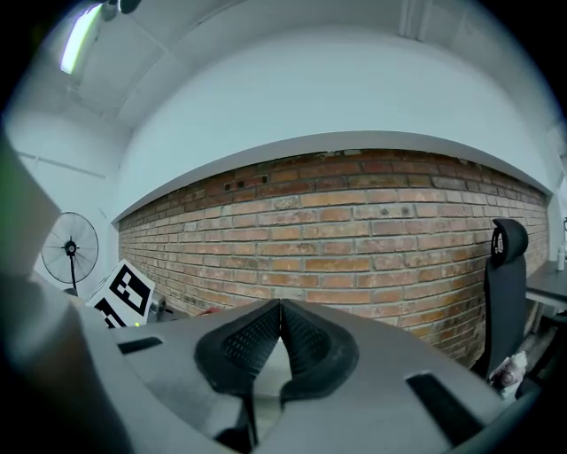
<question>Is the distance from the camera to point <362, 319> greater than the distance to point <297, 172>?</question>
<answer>nope</answer>
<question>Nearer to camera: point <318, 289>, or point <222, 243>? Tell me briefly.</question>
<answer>Point <318, 289> is closest.</answer>
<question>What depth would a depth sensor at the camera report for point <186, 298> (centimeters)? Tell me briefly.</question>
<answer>Point <186, 298> sits about 60.4 cm away.</answer>
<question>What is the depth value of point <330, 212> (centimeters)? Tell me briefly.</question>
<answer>I'd say 44.0 cm.</answer>
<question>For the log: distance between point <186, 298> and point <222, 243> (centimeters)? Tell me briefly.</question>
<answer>Somewhere around 43.4 cm.</answer>
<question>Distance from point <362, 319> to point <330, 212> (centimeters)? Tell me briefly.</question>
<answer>Straight line: 40.6 cm.</answer>
